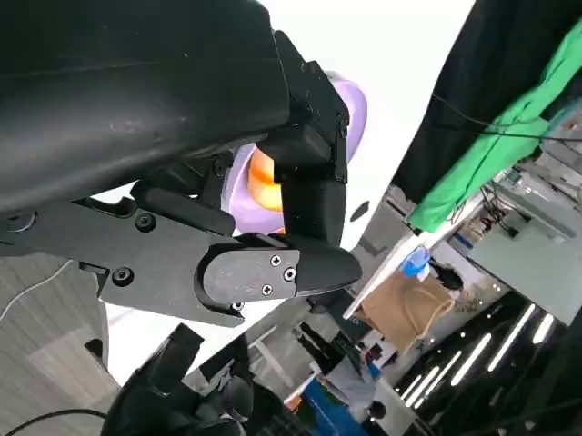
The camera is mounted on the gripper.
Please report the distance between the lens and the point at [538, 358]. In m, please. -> 3.968
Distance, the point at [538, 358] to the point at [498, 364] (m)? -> 0.550
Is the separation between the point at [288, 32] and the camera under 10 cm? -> no
